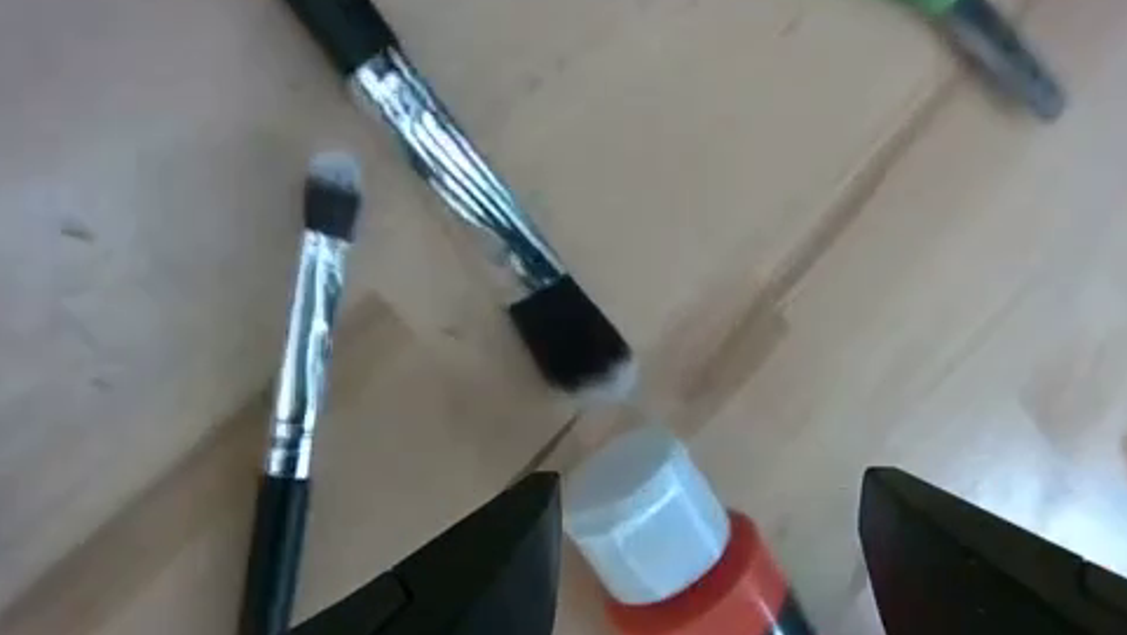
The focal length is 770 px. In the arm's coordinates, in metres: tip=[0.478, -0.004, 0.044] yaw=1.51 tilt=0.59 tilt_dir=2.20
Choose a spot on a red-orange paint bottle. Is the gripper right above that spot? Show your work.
Red-orange paint bottle: at (685, 610)
Where the gripper would land: (656, 489)
Offset right in the picture ≈ 0.006 m
Offset up in the picture ≈ -0.022 m
Picture right, in the arm's axes = (cos(yaw), sin(yaw)) = (cos(1.51), sin(1.51)) = (0.061, 0.998)
Picture up, in the arm's axes = (-sin(yaw), cos(yaw)) = (-0.998, 0.061)
Move = offset right * picture right + offset up * picture up = 0.006 * (0.061, 0.998) + (-0.022) * (-0.998, 0.061) = (0.022, 0.005) m
Target = tip + move = (0.478, -0.004) + (0.022, 0.005) = (0.500, 0.001) m
Length of the move = sqrt(0.022^2 + 0.005^2) = 0.023 m
Lined up (within 0.02 m)? 0.023 >= 0.02, so no
